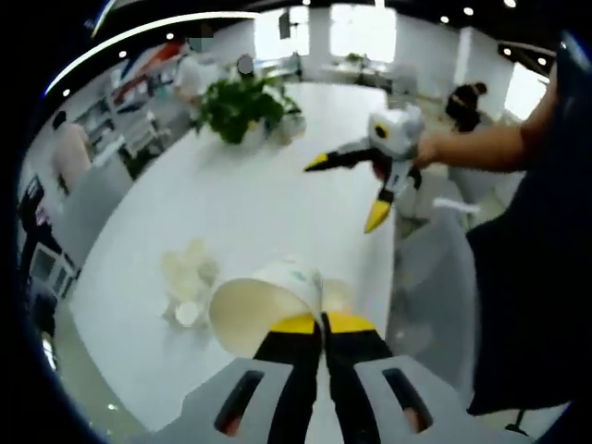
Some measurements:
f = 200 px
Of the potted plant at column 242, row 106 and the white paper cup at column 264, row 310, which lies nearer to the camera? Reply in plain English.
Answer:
In the comparison between the potted plant at column 242, row 106 and the white paper cup at column 264, row 310, the closer to the camera is the white paper cup.
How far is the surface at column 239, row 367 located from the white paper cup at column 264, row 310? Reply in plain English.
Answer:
The segment joining the surface at column 239, row 367 and the white paper cup at column 264, row 310 has a length of 4.0 centimeters.
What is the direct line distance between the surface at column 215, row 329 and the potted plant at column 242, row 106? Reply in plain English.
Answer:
A straight line from the surface at column 215, row 329 to the potted plant at column 242, row 106 would be 66.3 centimeters long.
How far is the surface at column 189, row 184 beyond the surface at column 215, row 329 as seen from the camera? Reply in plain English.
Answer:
The range offset of the surface at column 189, row 184 beyond the surface at column 215, row 329 is 52.4 centimeters.
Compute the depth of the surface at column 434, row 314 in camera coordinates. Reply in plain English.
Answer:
The surface at column 434, row 314 lies at roughly 28.9 centimeters from the camera.
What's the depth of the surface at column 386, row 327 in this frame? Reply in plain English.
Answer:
In camera coordinates, the surface at column 386, row 327 has a depth of 34.1 centimeters.
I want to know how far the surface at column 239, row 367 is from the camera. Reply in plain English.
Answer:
The range from the camera to the surface at column 239, row 367 is 5.4 centimeters.
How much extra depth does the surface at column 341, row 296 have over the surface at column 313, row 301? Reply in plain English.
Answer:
The depth gap between the surface at column 313, row 301 and the farther surface at column 341, row 296 is 21.4 centimeters.
